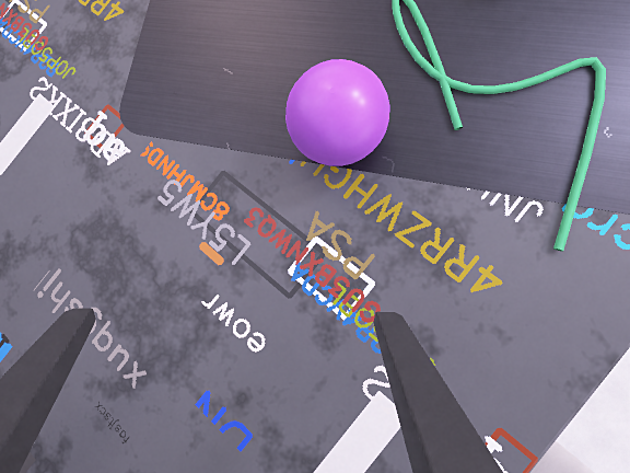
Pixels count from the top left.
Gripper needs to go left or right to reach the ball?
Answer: Right
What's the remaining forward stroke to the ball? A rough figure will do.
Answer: 2 inches
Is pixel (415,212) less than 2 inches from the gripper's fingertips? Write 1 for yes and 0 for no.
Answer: 0
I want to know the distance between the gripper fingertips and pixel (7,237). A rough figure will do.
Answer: 6 inches
